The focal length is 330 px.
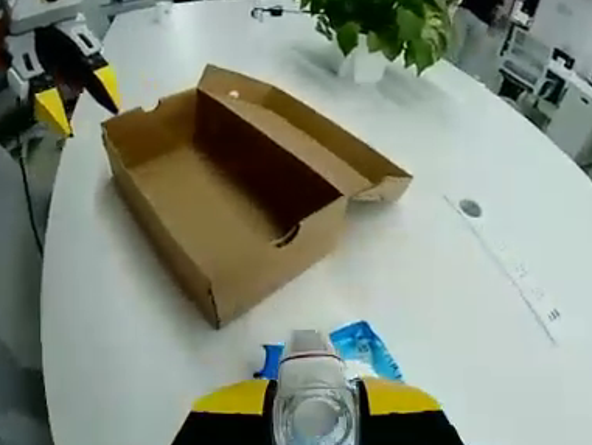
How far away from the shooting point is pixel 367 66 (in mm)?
691

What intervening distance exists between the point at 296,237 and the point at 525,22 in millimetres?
5665

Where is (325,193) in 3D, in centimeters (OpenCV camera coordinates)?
(2.9, -2.9, 32.3)

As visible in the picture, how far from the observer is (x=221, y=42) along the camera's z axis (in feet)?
2.790

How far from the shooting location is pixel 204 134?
0.468 meters

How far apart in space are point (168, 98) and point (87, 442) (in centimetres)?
41.7

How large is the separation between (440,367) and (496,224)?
26.6 centimetres

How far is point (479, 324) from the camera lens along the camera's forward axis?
1.047 feet

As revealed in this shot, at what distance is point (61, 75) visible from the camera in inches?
9.42

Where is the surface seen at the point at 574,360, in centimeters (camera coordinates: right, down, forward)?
(36.3, 17.8, 28.4)

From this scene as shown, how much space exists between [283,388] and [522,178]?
657 mm

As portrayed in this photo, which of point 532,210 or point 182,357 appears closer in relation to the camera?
point 182,357

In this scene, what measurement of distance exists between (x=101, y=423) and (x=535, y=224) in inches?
25.75

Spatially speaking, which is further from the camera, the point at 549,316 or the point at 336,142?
the point at 336,142

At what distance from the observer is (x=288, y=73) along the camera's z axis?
708 mm

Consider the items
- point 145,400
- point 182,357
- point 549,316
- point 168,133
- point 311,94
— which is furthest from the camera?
point 311,94

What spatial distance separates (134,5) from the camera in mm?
1624

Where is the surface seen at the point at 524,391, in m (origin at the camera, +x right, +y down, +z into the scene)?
(0.251, 0.186, 0.262)

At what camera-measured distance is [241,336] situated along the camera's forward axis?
291 millimetres

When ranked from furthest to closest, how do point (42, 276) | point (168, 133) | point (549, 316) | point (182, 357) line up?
point (168, 133), point (549, 316), point (42, 276), point (182, 357)

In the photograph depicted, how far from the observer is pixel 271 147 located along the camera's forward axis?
0.363 metres

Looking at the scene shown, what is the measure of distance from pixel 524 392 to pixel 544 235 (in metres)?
0.296

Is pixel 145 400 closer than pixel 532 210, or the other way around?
pixel 145 400
